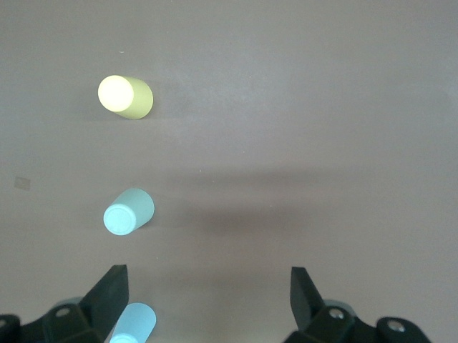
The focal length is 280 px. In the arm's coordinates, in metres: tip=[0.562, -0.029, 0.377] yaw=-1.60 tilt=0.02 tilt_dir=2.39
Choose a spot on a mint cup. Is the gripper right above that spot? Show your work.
Mint cup: pixel (128, 213)
Where the gripper would land: (225, 178)
Offset right in the image ≈ -0.162 m
Offset up in the image ≈ -0.045 m
Image right, in the arm's axes = (cos(yaw), sin(yaw)) = (cos(-1.60), sin(-1.60)) = (-0.029, -1.000)
Image up, in the arm's axes = (-sin(yaw), cos(yaw)) = (1.000, -0.029)
Move = offset right * image right + offset up * image up = -0.162 * (-0.029, -1.000) + (-0.045) * (1.000, -0.029) = (-0.040, 0.163) m
New position = tip + move = (0.562, -0.029) + (-0.040, 0.163) = (0.522, 0.134) m
Length of the move = sqrt((-0.040)^2 + 0.163^2) = 0.168 m
Lined up (within 0.02 m)? 0.168 >= 0.02, so no
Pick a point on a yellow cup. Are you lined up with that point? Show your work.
Yellow cup: pixel (126, 97)
Where the gripper would land: (225, 178)
Offset right in the image ≈ -0.153 m
Offset up in the image ≈ 0.145 m
Image right, in the arm's axes = (cos(yaw), sin(yaw)) = (cos(-1.60), sin(-1.60)) = (-0.029, -1.000)
Image up, in the arm's axes = (-sin(yaw), cos(yaw)) = (1.000, -0.029)
Move = offset right * image right + offset up * image up = -0.153 * (-0.029, -1.000) + 0.145 * (1.000, -0.029) = (0.149, 0.149) m
New position = tip + move = (0.562, -0.029) + (0.149, 0.149) = (0.711, 0.120) m
Length of the move = sqrt(0.149^2 + 0.149^2) = 0.211 m
Lined up (within 0.02 m)? 0.211 >= 0.02, so no
